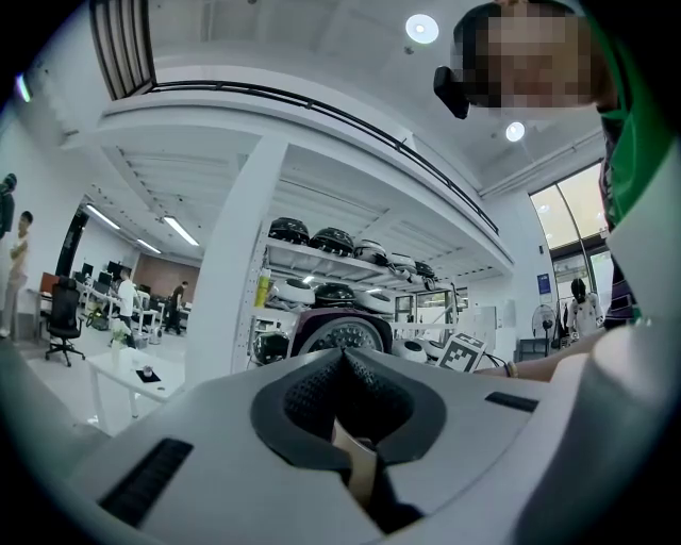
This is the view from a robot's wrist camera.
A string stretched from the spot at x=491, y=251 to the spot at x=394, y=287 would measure 2.14 m.
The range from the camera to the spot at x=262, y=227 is 0.94 m.
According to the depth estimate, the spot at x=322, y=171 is 1.30 m from the camera.
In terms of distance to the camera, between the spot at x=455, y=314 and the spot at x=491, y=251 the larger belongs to the spot at x=491, y=251.
